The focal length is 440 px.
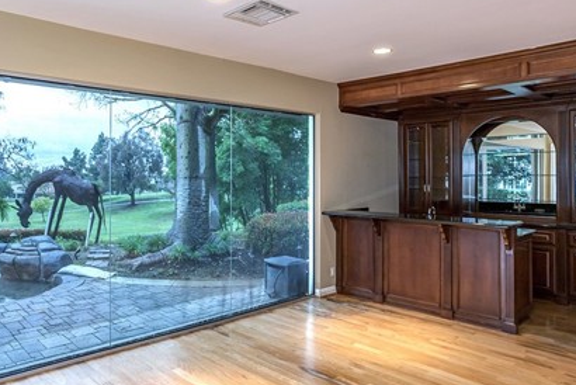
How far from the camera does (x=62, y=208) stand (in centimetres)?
326

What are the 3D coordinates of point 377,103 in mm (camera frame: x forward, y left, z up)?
(5262, -1002, 1037)

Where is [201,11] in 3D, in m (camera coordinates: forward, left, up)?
(2.87, 0.58, 1.21)

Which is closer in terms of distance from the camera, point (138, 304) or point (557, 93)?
point (138, 304)

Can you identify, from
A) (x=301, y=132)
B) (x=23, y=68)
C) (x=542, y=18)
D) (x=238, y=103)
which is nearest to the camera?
(x=23, y=68)

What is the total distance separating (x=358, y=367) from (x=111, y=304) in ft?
6.68

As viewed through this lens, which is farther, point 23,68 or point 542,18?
point 542,18

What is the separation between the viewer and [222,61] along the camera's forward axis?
412 centimetres

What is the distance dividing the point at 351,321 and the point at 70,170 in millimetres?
2986

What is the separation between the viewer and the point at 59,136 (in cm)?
318

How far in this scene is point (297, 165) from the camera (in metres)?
5.21

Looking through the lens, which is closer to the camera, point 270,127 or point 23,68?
point 23,68

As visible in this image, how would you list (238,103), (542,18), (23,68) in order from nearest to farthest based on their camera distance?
(23,68) < (542,18) < (238,103)

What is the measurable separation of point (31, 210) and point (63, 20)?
1405 millimetres

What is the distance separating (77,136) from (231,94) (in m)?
1.53

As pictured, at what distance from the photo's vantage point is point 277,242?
201 inches

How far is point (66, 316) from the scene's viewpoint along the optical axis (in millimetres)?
3357

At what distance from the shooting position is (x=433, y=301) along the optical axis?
486 cm

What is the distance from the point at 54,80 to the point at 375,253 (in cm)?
383

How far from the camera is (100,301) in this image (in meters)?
3.54

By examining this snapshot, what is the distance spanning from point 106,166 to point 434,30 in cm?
279

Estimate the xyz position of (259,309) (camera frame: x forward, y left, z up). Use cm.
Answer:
(473, 32, -124)

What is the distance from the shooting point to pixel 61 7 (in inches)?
105
